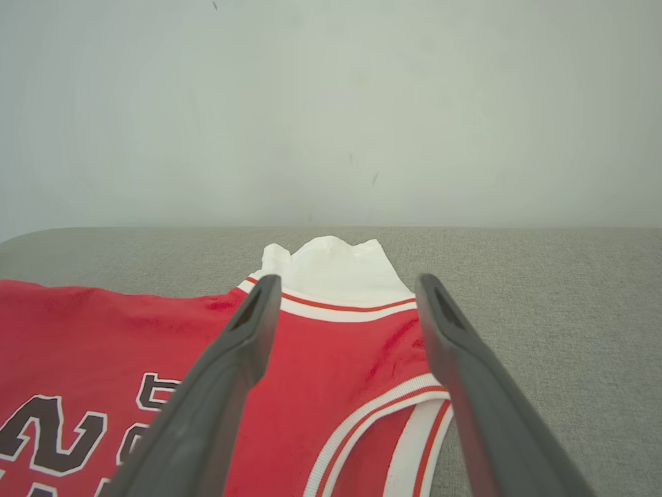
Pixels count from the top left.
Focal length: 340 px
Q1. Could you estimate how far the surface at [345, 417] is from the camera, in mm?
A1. 185 millimeters

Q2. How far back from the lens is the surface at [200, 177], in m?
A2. 0.581 meters

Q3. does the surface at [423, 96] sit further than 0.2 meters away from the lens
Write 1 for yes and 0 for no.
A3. 1

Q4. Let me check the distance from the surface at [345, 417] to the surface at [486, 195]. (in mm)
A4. 381 millimeters

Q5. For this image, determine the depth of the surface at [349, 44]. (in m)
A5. 0.404 meters

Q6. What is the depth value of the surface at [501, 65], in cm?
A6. 37.0 centimeters

